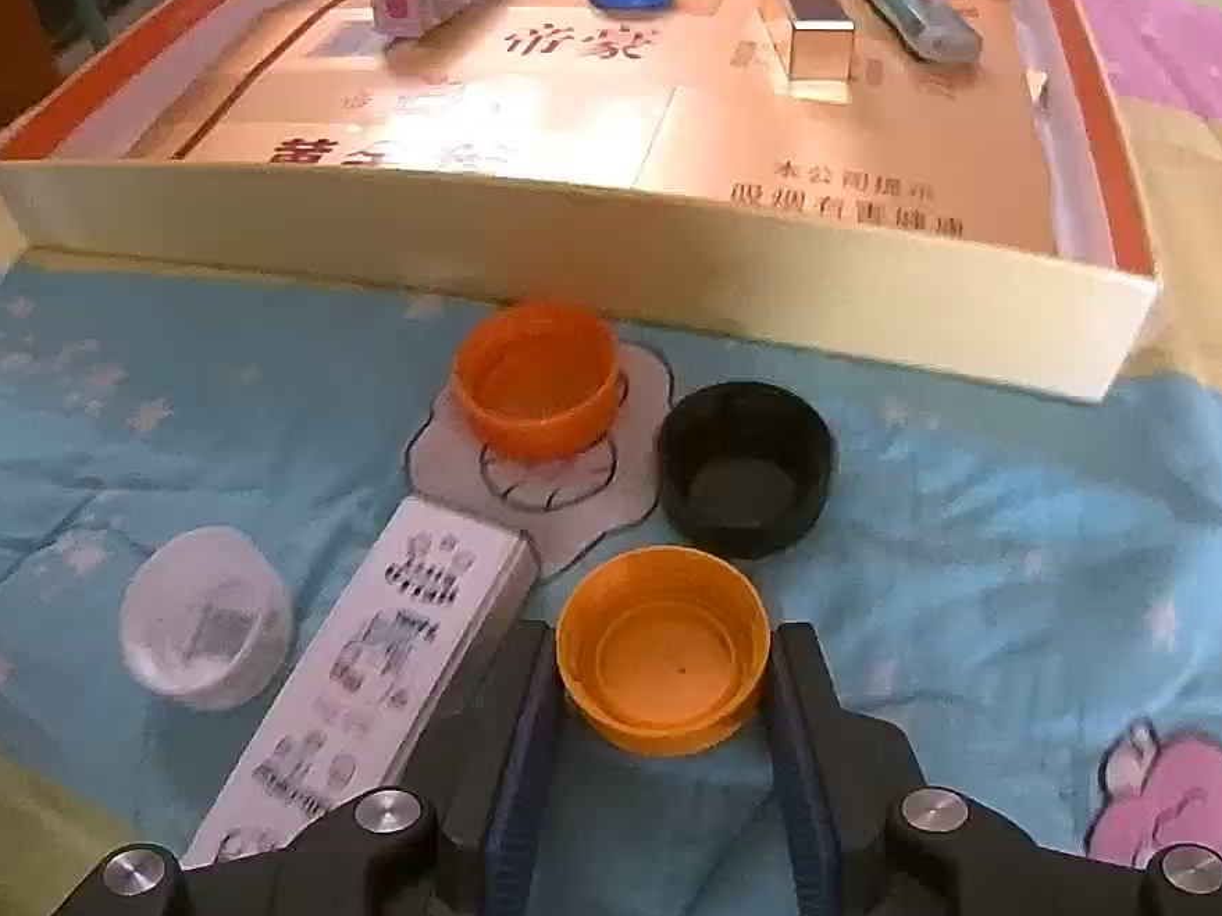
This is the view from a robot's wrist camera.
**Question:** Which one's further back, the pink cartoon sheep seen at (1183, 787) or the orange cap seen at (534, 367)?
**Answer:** The orange cap, by depth.

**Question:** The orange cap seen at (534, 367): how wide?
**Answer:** About 0.031 m.

